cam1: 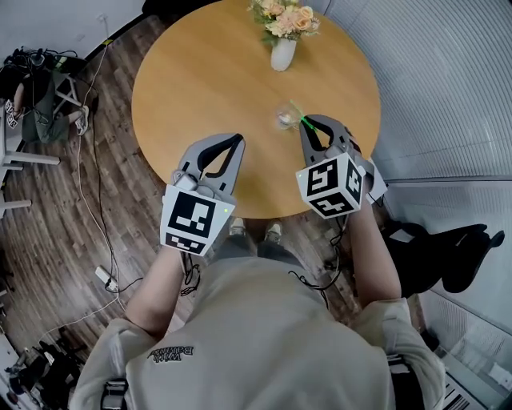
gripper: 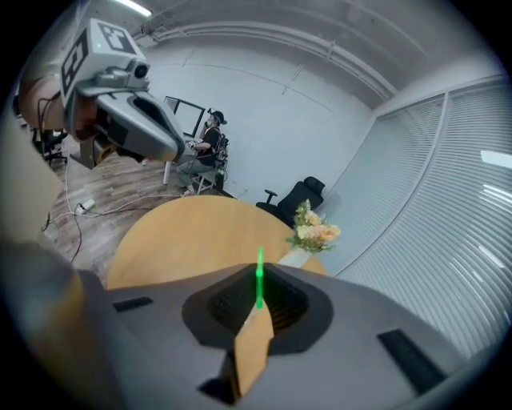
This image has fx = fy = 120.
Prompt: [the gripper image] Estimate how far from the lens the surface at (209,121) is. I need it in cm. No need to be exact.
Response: Its depth is about 144 centimetres.

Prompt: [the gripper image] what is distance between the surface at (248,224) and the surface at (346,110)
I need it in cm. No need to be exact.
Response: I get 216 centimetres.

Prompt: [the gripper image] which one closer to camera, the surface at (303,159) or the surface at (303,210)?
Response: I'd say the surface at (303,210).

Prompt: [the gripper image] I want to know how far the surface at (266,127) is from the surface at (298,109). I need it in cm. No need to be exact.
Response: ~59 centimetres

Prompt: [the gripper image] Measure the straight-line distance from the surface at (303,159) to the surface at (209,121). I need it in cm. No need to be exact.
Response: Approximately 150 centimetres.

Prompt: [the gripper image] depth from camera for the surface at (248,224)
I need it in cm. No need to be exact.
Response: I'd estimate 69 centimetres.

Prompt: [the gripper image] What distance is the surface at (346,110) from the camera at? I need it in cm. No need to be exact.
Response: The depth is 131 centimetres.

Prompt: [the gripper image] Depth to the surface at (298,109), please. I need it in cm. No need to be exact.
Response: 151 centimetres or so.

